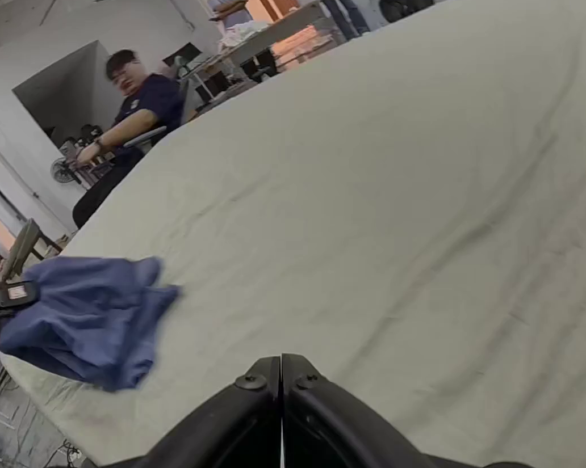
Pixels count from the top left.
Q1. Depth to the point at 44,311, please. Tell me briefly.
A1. The point at 44,311 has a depth from the camera of 32.0 cm.

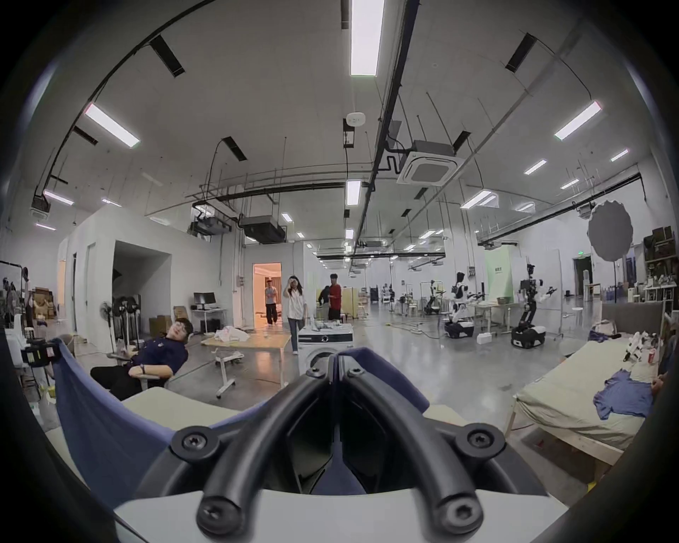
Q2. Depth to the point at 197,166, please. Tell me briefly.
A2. The point at 197,166 has a depth from the camera of 499.3 cm.

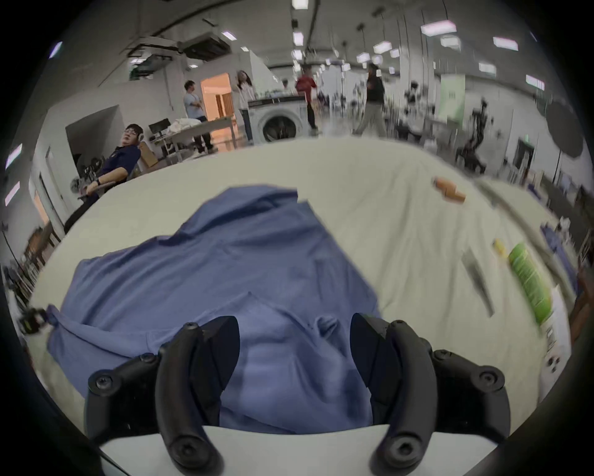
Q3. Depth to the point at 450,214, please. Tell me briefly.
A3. The point at 450,214 has a depth from the camera of 28.4 cm.

